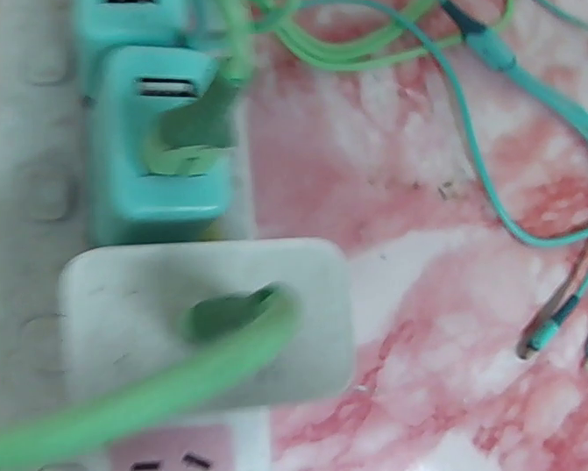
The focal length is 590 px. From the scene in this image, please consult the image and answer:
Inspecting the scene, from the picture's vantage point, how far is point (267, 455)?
0.160 meters

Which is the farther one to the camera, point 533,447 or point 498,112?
point 498,112

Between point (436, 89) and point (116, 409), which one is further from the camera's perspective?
point (436, 89)

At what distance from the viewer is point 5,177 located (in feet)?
0.494

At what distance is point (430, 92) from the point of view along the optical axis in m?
0.236

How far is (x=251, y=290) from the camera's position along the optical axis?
0.359ft

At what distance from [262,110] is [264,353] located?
5.31 inches

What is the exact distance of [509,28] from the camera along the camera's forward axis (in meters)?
0.260

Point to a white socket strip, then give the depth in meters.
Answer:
[31,150], 0.154 meters

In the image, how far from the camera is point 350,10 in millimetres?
232

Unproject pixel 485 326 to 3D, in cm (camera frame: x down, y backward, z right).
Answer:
(3.5, -22.4, 7.7)

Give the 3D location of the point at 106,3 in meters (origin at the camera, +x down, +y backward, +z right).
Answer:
(-0.053, -0.123, -0.041)

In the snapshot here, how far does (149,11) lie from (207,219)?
0.050 meters

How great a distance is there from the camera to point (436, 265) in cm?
22.1

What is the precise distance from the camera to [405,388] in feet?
0.685

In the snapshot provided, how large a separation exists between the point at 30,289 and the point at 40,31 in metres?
0.079

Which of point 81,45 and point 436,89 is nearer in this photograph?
point 81,45

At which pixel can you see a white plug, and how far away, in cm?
(133, 308), 10.2 cm

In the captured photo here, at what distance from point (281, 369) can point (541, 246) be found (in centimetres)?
17.4
